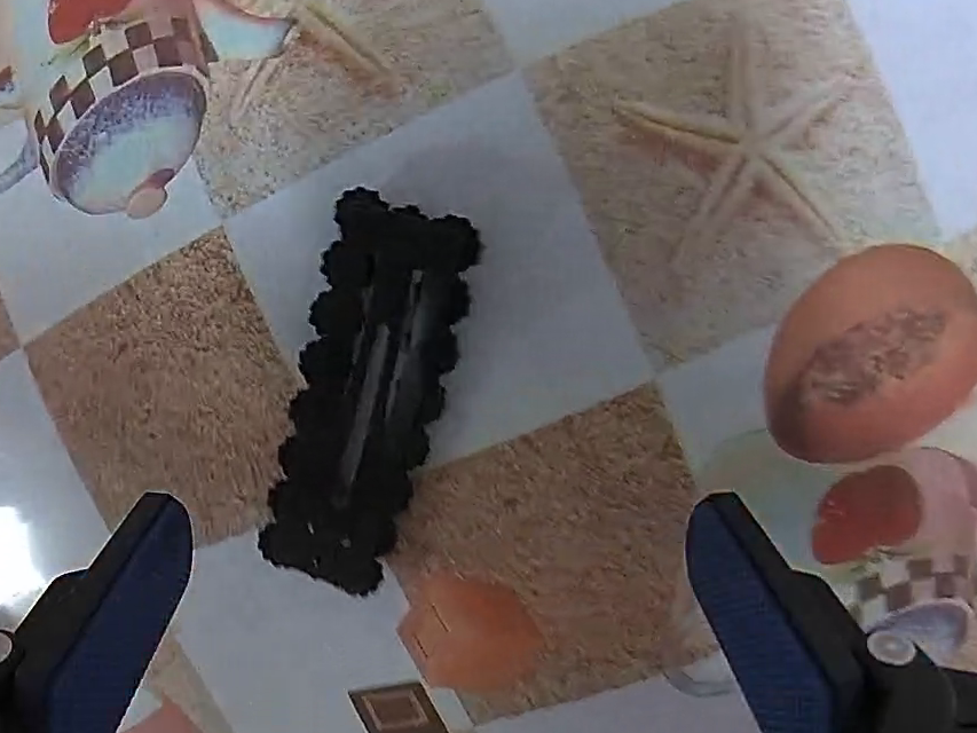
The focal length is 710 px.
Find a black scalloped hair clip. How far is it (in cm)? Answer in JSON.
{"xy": [376, 394], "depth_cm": 13.0}
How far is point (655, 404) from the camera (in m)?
0.130
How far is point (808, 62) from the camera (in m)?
0.114
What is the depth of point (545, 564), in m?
0.139
